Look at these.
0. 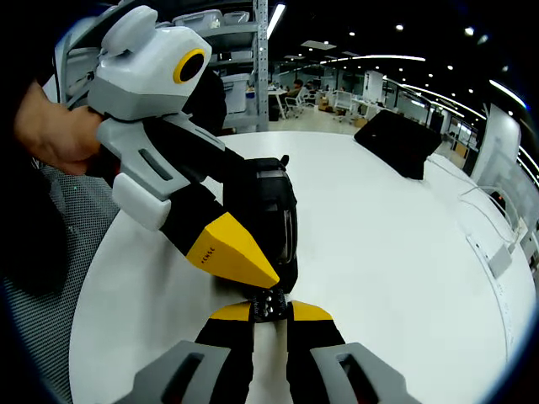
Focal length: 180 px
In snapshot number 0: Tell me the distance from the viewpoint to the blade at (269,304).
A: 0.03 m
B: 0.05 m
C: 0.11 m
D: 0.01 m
C

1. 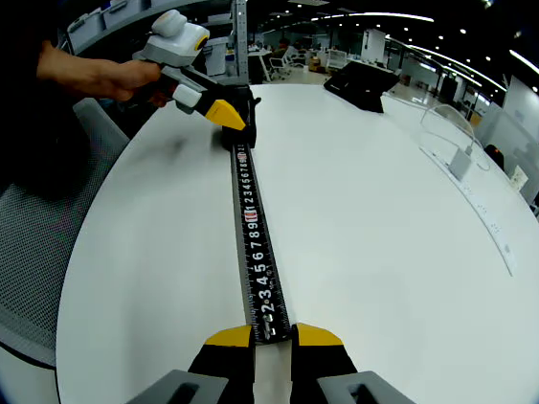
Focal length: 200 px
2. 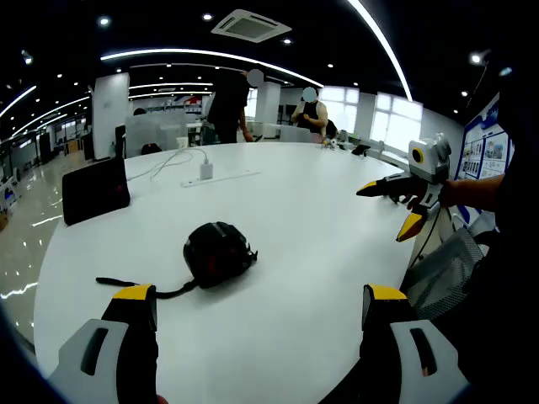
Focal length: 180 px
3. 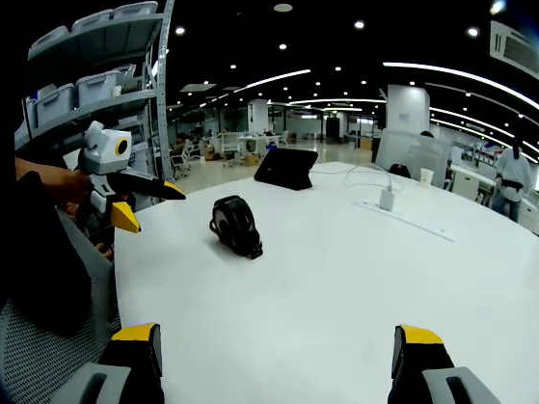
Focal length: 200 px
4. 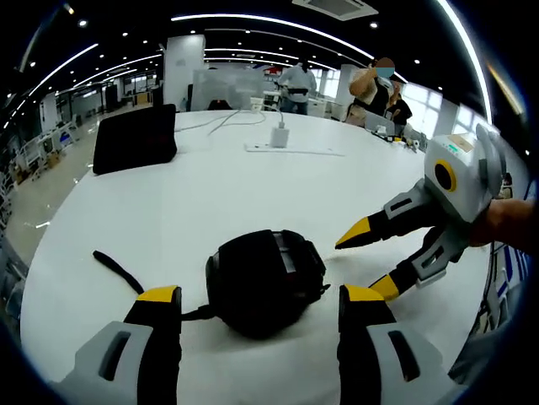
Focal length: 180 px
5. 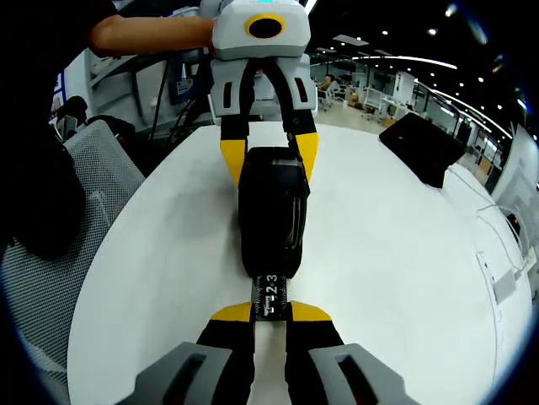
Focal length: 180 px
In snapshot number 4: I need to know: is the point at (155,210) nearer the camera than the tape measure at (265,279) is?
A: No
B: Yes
A

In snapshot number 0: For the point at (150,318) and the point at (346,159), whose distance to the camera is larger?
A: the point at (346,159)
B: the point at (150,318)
A

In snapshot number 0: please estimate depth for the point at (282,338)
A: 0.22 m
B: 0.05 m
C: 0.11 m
C

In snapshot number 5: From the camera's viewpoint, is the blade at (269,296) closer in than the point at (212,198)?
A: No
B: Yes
B

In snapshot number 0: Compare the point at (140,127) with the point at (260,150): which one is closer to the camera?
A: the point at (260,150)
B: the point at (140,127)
B

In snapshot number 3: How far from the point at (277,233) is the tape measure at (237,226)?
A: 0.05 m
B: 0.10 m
B

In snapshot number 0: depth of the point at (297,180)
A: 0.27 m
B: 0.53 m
A

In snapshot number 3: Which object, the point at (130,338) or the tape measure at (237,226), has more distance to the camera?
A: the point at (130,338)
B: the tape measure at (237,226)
B

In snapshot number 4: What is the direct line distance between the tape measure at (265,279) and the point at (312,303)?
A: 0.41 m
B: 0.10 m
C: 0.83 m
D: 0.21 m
B

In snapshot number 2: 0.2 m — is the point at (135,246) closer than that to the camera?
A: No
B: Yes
A

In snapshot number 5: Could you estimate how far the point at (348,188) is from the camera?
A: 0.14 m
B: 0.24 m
B

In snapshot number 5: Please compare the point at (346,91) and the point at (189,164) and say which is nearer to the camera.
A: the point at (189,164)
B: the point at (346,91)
A

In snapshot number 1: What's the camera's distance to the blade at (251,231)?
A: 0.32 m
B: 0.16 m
B

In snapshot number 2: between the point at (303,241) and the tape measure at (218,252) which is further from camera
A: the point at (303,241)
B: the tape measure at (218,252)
A

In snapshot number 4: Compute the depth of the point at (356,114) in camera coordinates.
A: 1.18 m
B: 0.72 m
A

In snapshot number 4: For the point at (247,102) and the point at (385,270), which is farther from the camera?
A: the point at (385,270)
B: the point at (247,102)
B

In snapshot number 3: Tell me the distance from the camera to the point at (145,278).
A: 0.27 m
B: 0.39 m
A

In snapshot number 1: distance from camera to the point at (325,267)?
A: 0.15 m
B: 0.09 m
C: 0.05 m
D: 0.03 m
A

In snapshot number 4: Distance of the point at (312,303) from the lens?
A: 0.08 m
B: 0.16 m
B

